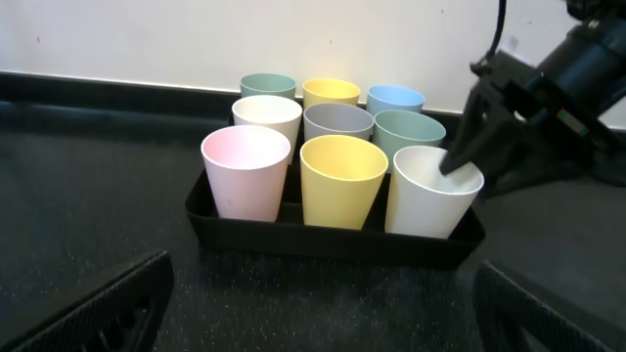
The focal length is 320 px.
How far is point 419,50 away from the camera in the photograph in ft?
1.457

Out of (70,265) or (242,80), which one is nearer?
(70,265)

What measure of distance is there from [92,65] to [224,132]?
0.354 meters

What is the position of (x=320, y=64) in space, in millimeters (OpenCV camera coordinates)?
(21, -166, 467)

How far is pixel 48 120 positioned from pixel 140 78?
149 mm

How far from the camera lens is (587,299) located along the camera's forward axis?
273mm

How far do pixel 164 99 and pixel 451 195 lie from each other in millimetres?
454

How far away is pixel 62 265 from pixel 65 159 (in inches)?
7.48

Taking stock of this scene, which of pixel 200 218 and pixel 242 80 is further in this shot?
pixel 242 80

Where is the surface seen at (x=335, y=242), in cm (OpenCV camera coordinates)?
(2.6, 5.6, 27.4)

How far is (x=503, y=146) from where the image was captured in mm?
235

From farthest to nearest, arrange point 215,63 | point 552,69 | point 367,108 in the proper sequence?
point 215,63 > point 367,108 > point 552,69

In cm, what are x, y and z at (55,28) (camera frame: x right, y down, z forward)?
(-37.4, -22.1, 46.8)

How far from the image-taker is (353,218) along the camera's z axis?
0.278 meters

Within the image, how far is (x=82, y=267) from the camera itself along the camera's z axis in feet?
0.863

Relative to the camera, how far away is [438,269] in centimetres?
29.0

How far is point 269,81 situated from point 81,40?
295 mm

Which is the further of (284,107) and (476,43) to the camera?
(476,43)

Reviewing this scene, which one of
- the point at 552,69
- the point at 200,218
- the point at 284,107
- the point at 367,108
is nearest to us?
the point at 552,69

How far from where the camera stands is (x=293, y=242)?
0.277 m

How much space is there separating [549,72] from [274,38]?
348 mm

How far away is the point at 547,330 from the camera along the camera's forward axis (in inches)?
2.63

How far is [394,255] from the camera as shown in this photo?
0.281 m
